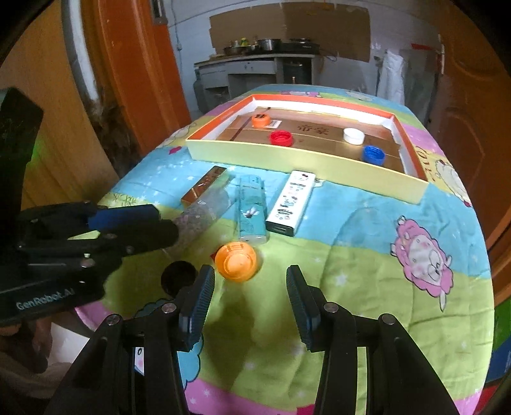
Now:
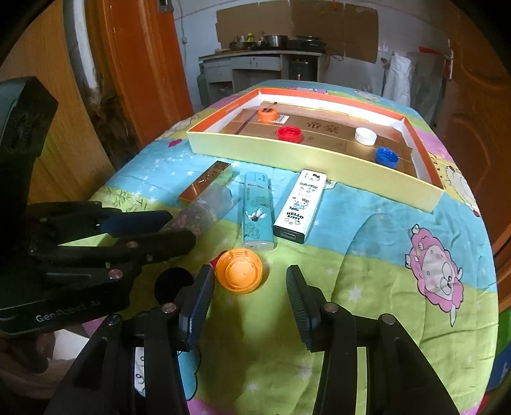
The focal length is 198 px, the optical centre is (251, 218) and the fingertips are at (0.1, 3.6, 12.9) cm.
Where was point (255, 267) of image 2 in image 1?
[250, 259]
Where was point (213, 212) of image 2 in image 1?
[212, 211]
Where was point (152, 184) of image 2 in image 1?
[155, 189]
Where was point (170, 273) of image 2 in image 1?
[174, 266]
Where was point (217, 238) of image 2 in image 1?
[216, 234]
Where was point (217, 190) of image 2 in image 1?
[215, 192]
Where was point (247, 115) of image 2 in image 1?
[241, 121]
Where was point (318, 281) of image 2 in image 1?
[307, 269]
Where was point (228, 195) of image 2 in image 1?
[225, 196]
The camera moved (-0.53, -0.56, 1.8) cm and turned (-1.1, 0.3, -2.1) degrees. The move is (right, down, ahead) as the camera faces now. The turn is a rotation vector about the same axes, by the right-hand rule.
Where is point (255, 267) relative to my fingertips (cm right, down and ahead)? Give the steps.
In image 1: (250, 259)
Lens distortion: too large to triangulate
Estimated depth ≈ 12.4 cm
Right of the camera = (x − centre x) × depth ÷ focal length = (255 − 251) × 12.4 ÷ 198 = 0.3 cm
Down from the camera = (y − centre y) × depth ÷ focal length = (267 − 218) × 12.4 ÷ 198 = 3.1 cm
From the fingertips = (right, down, depth) − fingertips = (0.3, 3.1, 12.4) − (0.1, 3.6, 12.9) = (0.2, -0.5, -0.5) cm
Between the fingers? yes
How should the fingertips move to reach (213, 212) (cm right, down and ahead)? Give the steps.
In image 1: (212, 211)
Lens distortion: small
With the camera's turn undone = (212, 211) rotated by (1.1, -0.3, 2.1) degrees = (211, 206)
Parallax in y = 206 − 212 = -6 px, too small to triangulate
Estimated depth ≈ 15.8 cm
Right of the camera = (x − centre x) × depth ÷ focal length = (213 − 251) × 15.8 ÷ 198 = -3.0 cm
Down from the camera = (y − centre y) × depth ÷ focal length = (212 − 218) × 15.8 ÷ 198 = -0.5 cm
From the fingertips = (right, down, depth) − fingertips = (-3.0, -0.5, 15.8) − (0.1, 3.6, 12.9) = (-3.1, -4.1, 2.9) cm
Between the fingers? no
